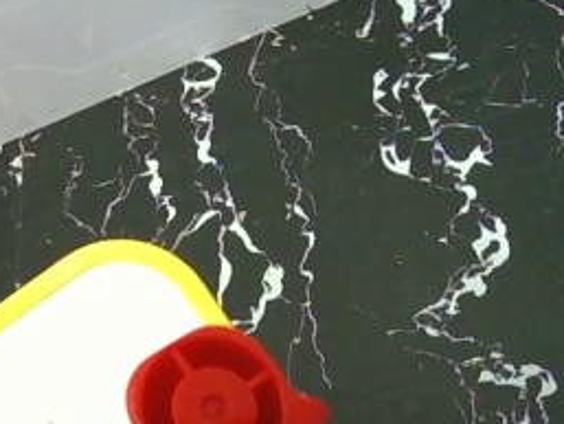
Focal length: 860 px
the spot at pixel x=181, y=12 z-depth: 53.3 cm
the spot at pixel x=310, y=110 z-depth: 49.7 cm
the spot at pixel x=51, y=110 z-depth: 56.9 cm
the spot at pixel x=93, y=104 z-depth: 57.0 cm
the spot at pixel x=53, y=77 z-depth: 55.2 cm
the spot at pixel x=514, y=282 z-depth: 38.8 cm
